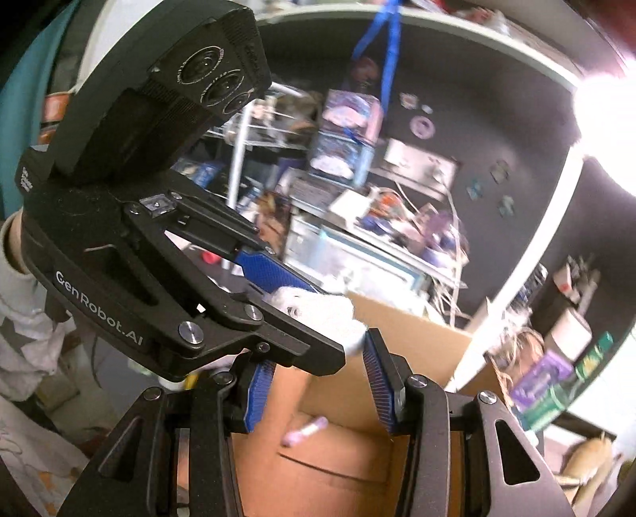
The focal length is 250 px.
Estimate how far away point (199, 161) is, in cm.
50.9
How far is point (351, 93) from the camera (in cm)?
34.6
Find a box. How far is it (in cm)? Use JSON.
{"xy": [417, 330], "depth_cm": 19.6}
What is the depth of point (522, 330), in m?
0.36
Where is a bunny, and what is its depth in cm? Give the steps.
Location: (322, 310)
Endpoints: (286, 286), (363, 337)
Apparent size = √((363 − 286)² + (337 − 286)²) = 92 px
Real size ≈ 4.6 cm
Distance from the camera = focal length × real size / apparent size = 250 × 4.6 / 92 = 12.5 cm
